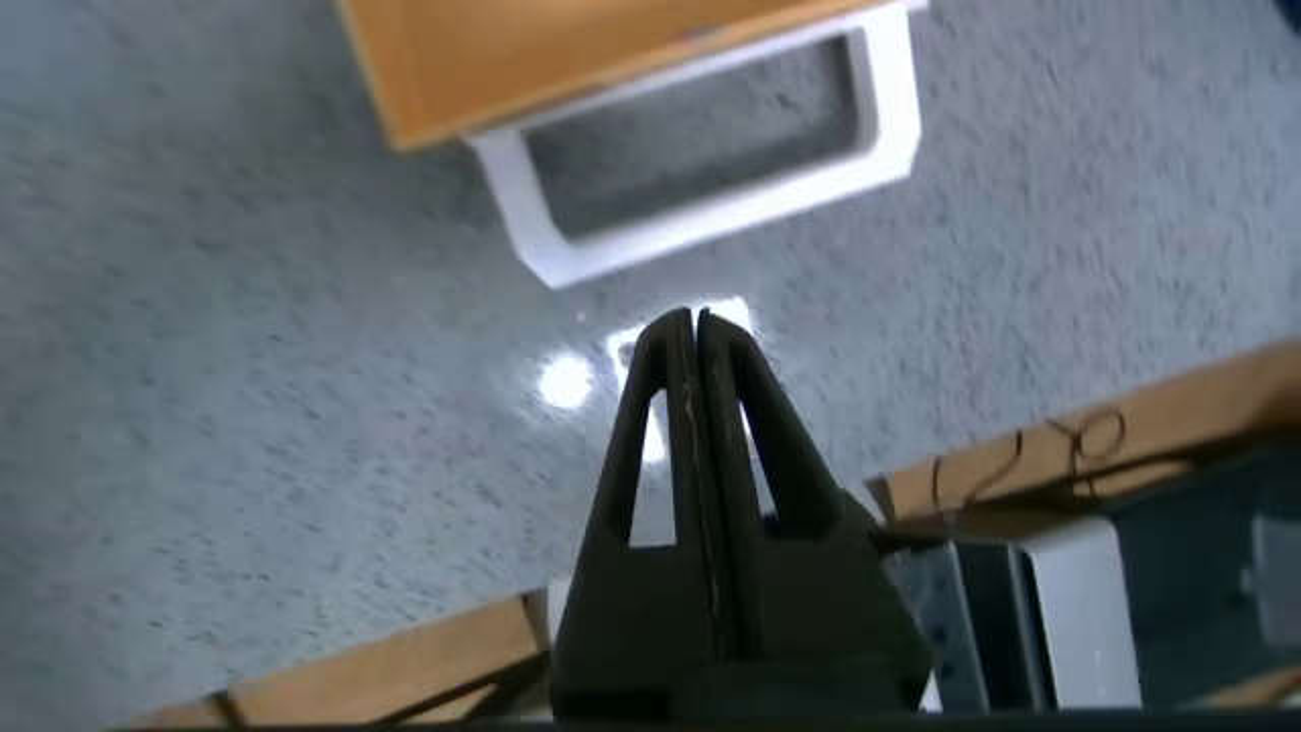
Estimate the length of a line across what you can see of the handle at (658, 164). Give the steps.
True size ≈ 14.5 cm
Endpoints: (502, 215), (913, 83)
Size in pixels = √((913 - 502)² + (215 - 83)²) = 432 px
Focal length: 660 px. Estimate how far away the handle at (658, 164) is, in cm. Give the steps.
Depth = focal length · true size / size in pixels = 660 · 14.5 / 432 = 22.2 cm
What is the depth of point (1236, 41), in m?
0.267
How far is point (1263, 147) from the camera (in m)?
0.282
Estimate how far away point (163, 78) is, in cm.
22.1
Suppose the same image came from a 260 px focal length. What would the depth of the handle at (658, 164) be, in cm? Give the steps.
Depth = focal length · true size / size in pixels = 260 · 14.5 / 432 = 8.7 cm
